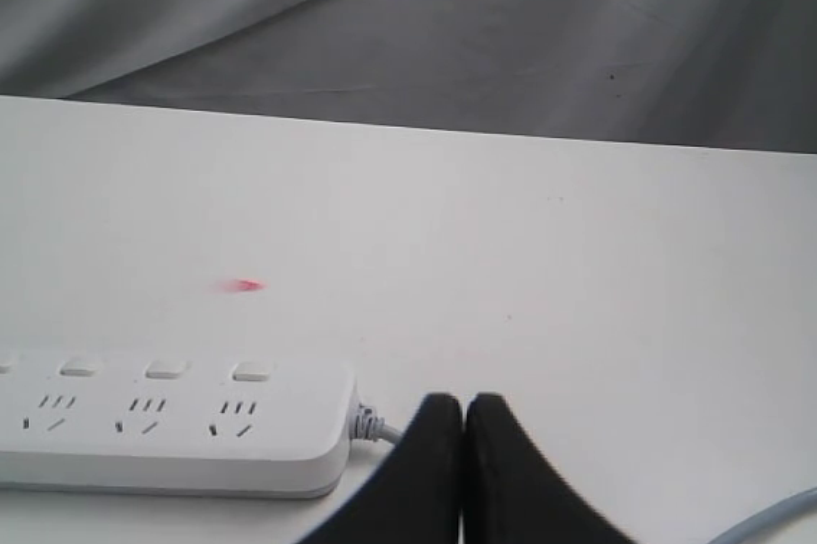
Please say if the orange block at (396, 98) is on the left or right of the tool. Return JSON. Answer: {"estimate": null}
